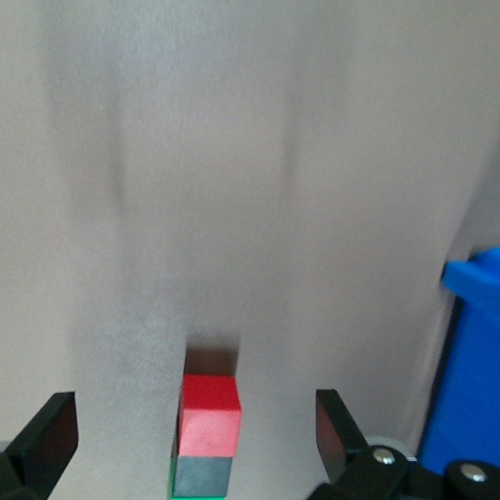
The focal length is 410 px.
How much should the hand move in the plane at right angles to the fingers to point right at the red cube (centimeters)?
0 to the right and 4 down

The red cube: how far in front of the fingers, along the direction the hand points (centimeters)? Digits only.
7

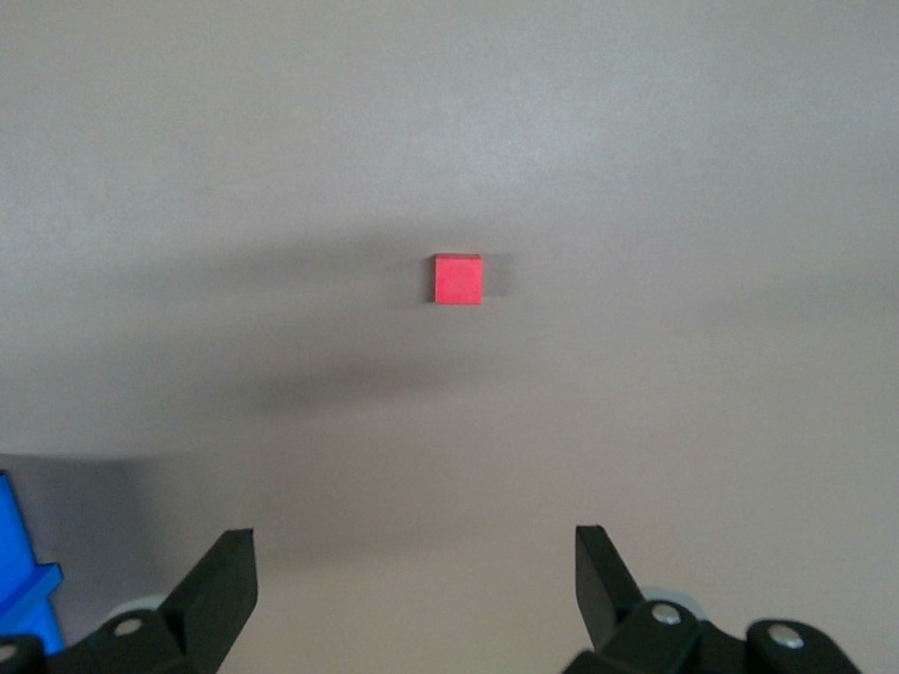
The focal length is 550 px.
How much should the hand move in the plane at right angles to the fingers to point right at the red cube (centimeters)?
2 to the right and 8 up

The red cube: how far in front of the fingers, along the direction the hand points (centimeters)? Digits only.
26

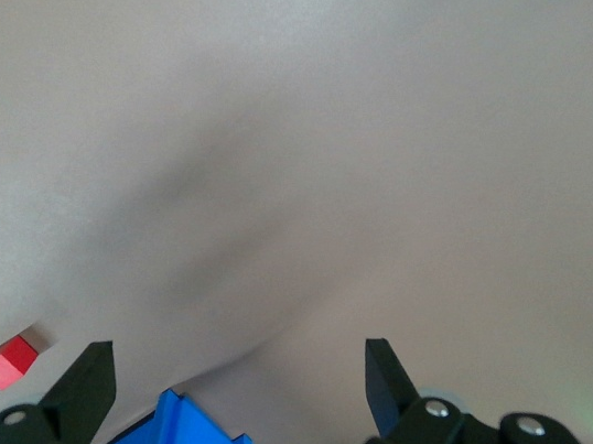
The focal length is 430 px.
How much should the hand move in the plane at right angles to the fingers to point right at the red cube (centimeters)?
27 to the left and 16 down

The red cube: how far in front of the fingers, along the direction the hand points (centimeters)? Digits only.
28

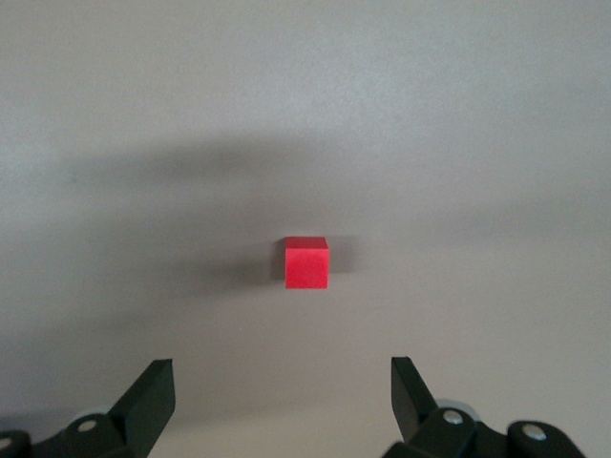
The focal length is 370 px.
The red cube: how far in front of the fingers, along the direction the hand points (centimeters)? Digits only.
14

